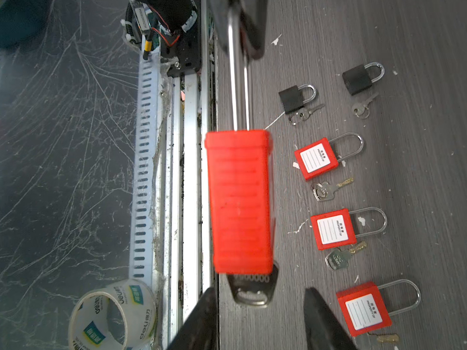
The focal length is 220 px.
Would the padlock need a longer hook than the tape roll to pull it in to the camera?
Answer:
no
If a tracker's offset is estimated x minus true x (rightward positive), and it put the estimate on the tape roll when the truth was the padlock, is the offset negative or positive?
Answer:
negative
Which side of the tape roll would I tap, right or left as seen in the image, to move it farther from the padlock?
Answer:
right
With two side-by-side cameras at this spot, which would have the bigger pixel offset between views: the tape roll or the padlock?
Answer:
the padlock
